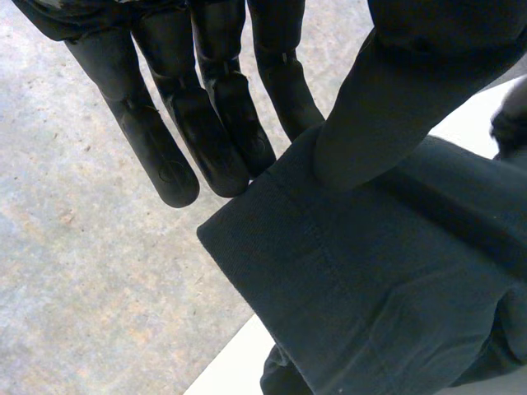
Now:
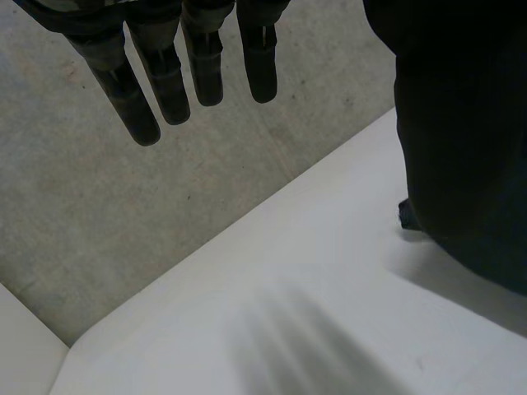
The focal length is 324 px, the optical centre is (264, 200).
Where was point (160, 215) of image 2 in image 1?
[168, 337]
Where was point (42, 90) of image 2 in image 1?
[43, 241]
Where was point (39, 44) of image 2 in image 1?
[38, 201]
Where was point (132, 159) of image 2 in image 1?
[135, 288]
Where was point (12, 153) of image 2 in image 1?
[17, 308]
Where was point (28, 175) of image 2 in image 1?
[34, 327]
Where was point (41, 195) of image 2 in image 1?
[48, 344]
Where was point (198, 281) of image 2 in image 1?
out of view
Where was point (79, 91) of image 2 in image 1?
[78, 235]
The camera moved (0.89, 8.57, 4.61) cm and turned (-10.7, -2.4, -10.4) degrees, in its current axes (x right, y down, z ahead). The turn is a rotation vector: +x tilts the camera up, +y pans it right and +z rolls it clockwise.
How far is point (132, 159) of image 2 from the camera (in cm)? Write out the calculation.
In image 1: (135, 288)
Lens distortion: small
With the camera's turn undone = (135, 288) rotated by (10.7, 2.4, 10.4) degrees = (146, 203)
Shift in y = 203 - 159 = 44 px
Pixels from centre = 203 - 200 = 3 px
Depth = (focal length * move down - pixels from centre * move ahead) / shift = (324 * 8.57 - 3 * 4.61) / 44 = (2776.68 - 13.83) / 44 = 2762.85 / 44 = 62.8 cm
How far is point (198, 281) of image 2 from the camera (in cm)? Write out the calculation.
In image 1: out of view, so can't triangulate
Depth by eye ~ 54.5 cm
